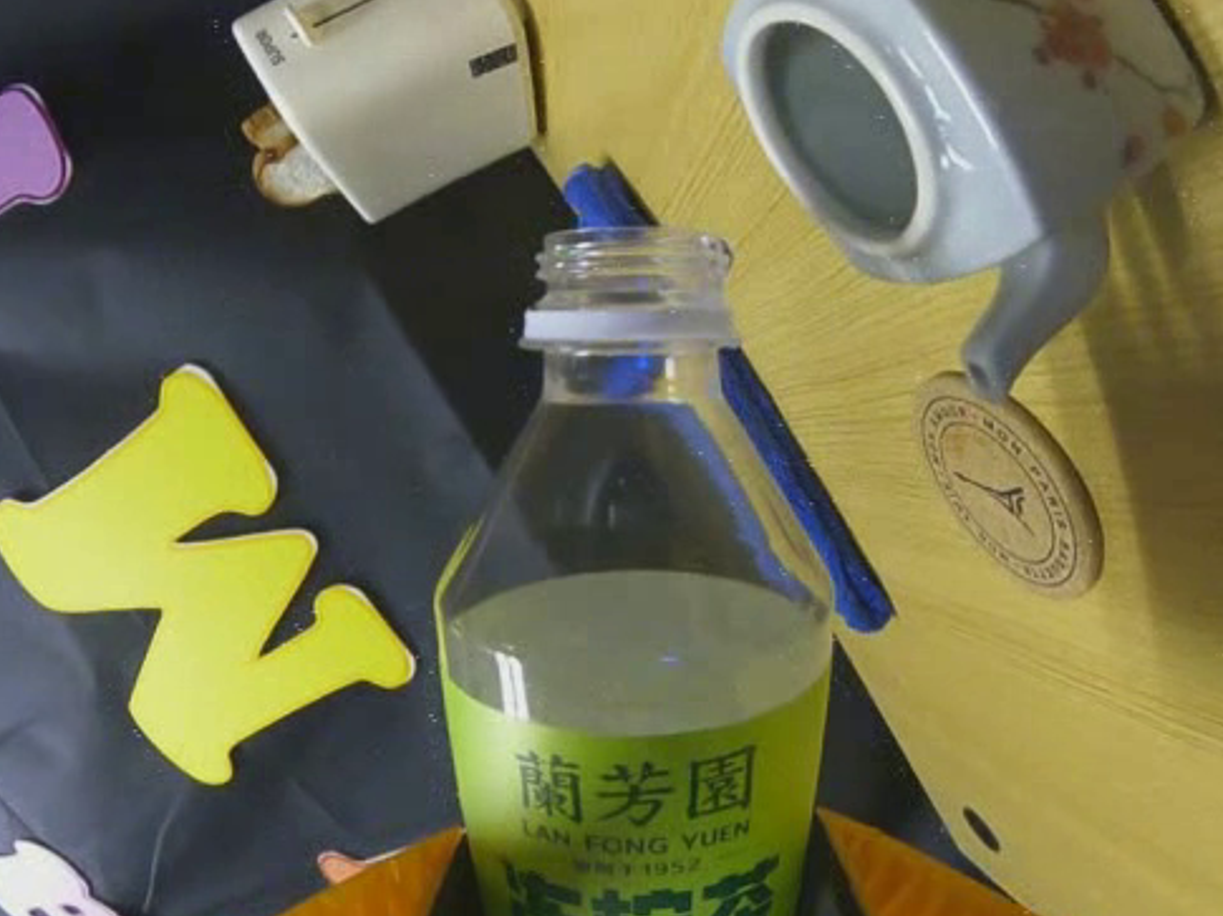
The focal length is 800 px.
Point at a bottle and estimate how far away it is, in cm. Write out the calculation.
Pixel: (634, 589)
Opposite edges: (446, 691), (830, 657)
Span in the image = √((830 − 446)² + (691 − 657)²) = 386 px
Real span ≈ 5.4 cm
Depth = focal length × real span ÷ span in the image = 800 × 5.4 ÷ 386 = 11.2 cm
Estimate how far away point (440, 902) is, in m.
0.110
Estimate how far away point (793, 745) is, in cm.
10.8
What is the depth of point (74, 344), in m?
0.585
